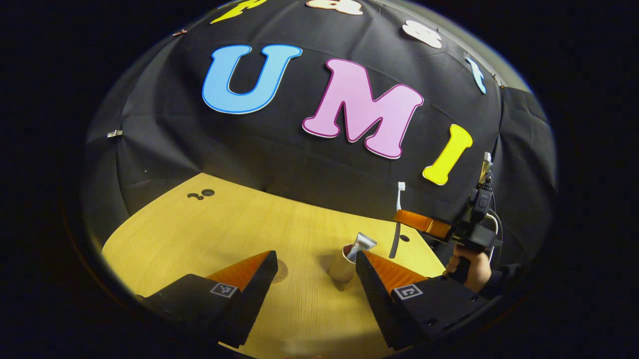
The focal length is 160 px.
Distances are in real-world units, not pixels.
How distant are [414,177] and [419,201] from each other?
6.02 inches

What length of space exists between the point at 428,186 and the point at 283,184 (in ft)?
2.041

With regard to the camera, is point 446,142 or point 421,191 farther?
point 421,191

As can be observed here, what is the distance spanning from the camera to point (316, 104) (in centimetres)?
44.5

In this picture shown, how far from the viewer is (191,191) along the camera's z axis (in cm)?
47.7

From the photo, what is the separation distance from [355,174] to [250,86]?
0.509m

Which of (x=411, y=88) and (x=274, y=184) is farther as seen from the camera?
(x=274, y=184)

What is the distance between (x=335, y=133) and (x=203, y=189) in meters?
0.558

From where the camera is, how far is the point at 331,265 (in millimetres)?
362

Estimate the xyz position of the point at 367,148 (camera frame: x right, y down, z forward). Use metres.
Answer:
(0.164, -0.141, 0.524)

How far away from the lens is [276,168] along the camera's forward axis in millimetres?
584

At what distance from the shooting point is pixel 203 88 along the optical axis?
1.162 ft

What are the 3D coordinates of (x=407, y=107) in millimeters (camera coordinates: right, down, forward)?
(301, -301, 431)

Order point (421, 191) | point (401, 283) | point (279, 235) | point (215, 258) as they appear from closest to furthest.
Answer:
point (401, 283) → point (215, 258) → point (279, 235) → point (421, 191)

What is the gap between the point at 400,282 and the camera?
0.268 ft

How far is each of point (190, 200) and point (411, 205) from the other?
913 millimetres

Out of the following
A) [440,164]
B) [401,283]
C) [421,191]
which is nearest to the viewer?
[401,283]

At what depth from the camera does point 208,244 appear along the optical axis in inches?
12.60

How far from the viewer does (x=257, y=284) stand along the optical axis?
0.089m

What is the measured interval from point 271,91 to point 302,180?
1.248 feet

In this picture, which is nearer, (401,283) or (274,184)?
(401,283)

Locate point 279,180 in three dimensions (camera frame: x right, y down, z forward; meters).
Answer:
(-0.156, -0.016, 0.612)

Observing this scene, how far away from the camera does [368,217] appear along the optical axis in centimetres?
68.9
